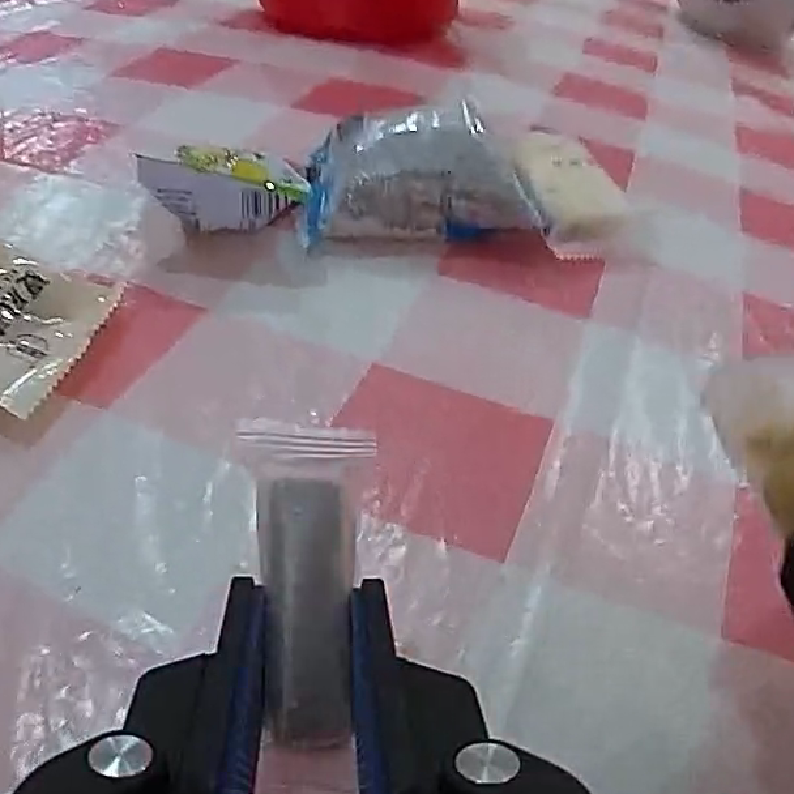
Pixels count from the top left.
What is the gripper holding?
It is holding a slim, dark grey item in a clear wrapper.
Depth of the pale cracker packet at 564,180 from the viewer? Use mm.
300 millimetres
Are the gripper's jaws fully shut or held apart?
They are held apart by an item between them.
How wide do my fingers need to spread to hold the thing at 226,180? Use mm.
29 millimetres
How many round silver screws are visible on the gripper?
Two.
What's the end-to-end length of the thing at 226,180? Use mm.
57 millimetres
